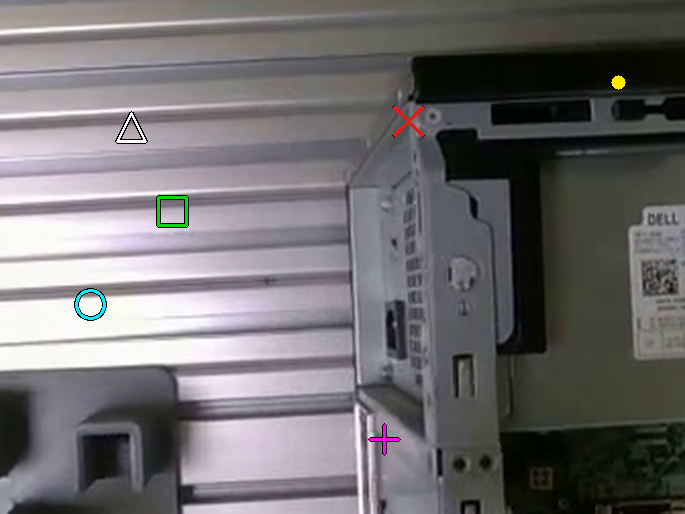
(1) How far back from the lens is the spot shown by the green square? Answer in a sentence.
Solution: The z-distance from the camera to the spot shown by the green square is 37.5 centimetres.
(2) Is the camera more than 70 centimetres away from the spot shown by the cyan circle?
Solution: nope
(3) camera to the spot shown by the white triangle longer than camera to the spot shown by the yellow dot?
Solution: yep
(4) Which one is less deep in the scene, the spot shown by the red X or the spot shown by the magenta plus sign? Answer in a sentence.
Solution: Looking at the spot shown by the red X and the spot shown by the magenta plus sign, the camera sits closer to the spot shown by the red X.
